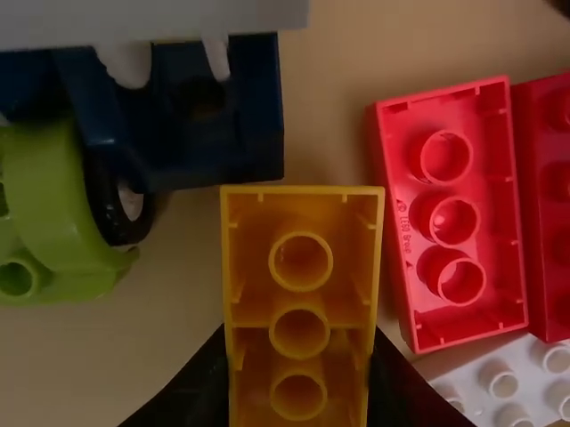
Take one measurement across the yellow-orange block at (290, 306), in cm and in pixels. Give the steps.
Actual size ≈ 3.2 cm
Opposite edges: (223, 306), (376, 306)
Size in pixels = 376 - 223 = 153 px
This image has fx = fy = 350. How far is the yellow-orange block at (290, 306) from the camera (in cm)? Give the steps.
Depth = focal length × actual size / size in pixels = 350 × 3.2 / 153 = 7.3 cm
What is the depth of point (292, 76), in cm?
8.7
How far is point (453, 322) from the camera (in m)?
0.096
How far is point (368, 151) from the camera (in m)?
0.092
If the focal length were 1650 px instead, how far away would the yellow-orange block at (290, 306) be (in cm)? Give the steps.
Depth = focal length × actual size / size in pixels = 1650 × 3.2 / 153 = 34.5 cm
